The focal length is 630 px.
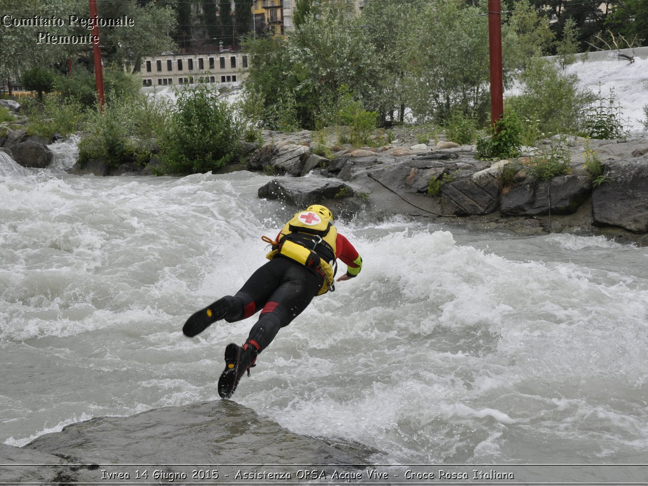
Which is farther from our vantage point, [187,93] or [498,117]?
[187,93]

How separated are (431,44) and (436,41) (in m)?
0.27

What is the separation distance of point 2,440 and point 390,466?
2.49 metres

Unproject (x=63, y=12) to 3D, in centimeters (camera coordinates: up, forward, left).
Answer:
(1060, 2850, 1199)

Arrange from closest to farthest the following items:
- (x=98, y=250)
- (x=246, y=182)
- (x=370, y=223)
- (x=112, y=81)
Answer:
(x=98, y=250) → (x=370, y=223) → (x=246, y=182) → (x=112, y=81)

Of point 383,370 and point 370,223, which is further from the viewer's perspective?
point 370,223

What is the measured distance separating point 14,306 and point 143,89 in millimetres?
39030

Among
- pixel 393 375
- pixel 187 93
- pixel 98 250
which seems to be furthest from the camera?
pixel 187 93

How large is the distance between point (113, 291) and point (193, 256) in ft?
5.85

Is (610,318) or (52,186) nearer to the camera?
(610,318)

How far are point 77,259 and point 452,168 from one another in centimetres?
643

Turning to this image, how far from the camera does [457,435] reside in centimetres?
407

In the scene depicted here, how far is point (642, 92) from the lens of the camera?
83.9 feet

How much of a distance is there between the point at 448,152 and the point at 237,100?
7.40m

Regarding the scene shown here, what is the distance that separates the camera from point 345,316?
6.62 m

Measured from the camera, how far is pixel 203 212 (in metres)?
10.8

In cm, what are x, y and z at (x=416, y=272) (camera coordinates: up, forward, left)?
(-34, 723, -107)

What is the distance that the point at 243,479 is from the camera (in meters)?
2.96

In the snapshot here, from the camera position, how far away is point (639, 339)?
530 cm

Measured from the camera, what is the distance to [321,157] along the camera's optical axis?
1309 centimetres

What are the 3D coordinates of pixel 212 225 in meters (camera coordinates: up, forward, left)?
(0.28, 10.15, 1.81)

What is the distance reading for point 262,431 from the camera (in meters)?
3.60

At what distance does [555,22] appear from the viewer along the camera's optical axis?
4307 centimetres
